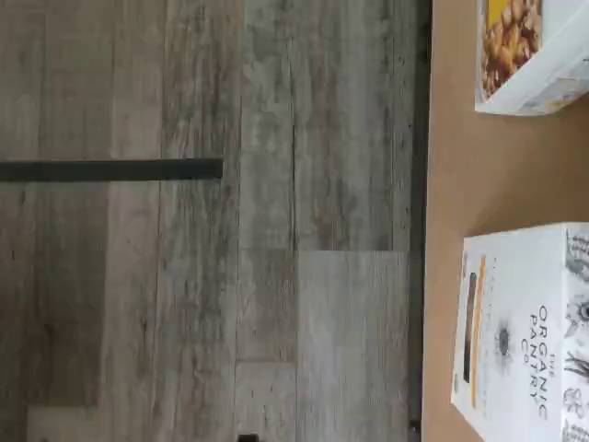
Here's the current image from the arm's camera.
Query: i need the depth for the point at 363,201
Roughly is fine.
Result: 19 inches
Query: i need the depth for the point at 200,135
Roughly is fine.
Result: 20 inches
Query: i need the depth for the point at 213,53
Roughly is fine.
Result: 20 inches
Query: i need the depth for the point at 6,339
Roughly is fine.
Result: 20 inches
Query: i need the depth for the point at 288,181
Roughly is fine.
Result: 19 inches
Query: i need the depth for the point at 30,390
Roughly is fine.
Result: 19 inches
